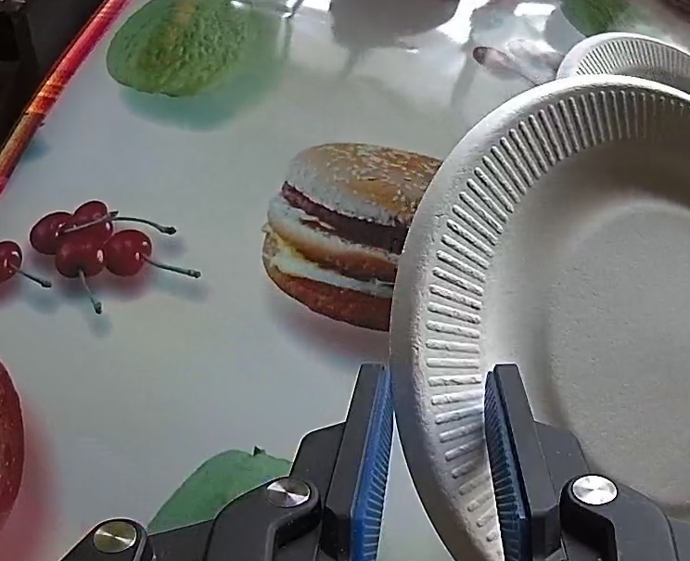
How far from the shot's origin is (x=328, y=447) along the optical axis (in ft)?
0.32

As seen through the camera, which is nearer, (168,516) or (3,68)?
(168,516)

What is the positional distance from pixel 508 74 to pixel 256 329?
186mm

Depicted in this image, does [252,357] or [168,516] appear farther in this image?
[252,357]

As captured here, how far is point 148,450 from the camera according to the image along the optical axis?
16.6cm

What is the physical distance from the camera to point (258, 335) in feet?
0.62

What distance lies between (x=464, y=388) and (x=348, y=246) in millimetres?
96

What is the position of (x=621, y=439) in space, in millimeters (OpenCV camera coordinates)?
(71, 43, 133)

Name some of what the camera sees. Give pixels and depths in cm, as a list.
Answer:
- table [215,376]: 18.1 cm

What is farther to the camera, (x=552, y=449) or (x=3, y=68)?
(x=3, y=68)

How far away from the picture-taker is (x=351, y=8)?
278 mm

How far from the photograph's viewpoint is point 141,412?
17.1 centimetres

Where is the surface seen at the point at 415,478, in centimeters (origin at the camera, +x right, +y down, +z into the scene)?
(1.4, 4.3, 11.8)

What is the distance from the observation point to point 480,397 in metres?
0.13

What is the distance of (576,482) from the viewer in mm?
79

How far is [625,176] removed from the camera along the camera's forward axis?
15.6 centimetres

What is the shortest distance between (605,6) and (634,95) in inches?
9.28
